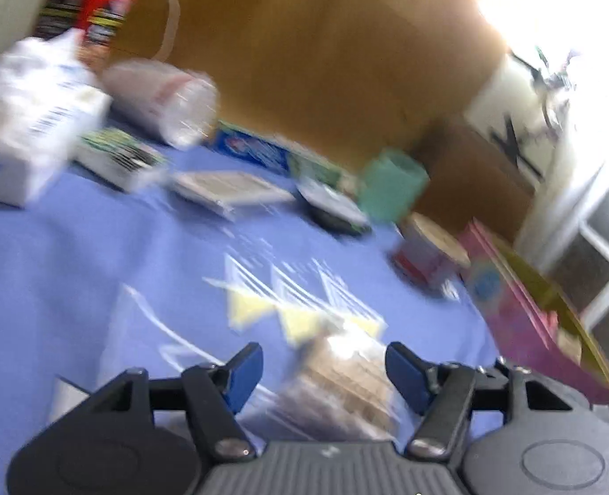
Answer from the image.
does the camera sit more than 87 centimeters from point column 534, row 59 No.
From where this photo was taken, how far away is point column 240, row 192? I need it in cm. 28.8 centimeters.
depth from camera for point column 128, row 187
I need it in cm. 23.1 centimeters.
